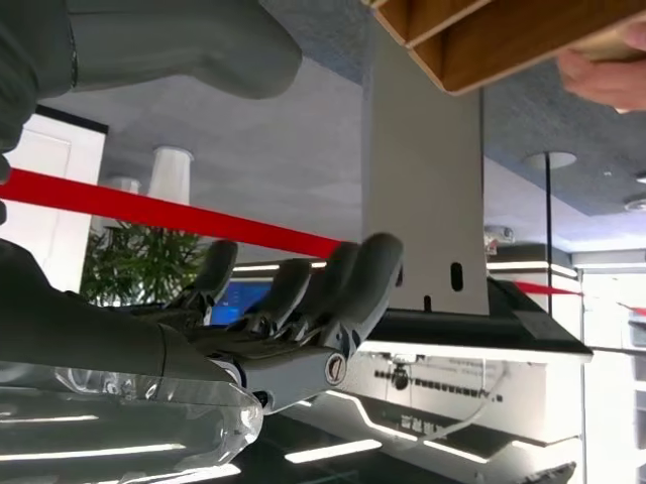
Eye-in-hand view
The camera sees the point at (73, 147) at a depth of 2.21 m.
Of the point at (511, 331) and the point at (532, 402), the lower depth value goes to the point at (511, 331).
The vector from the point at (511, 331) to the point at (535, 342) has a length of 0.04 m.
In the depth comparison of the point at (621, 376) and the point at (440, 190), the closer one is the point at (440, 190).
The point at (535, 342) lies at roughly 0.68 m from the camera.
The point at (419, 375) appears at a camera distance of 4.96 m.
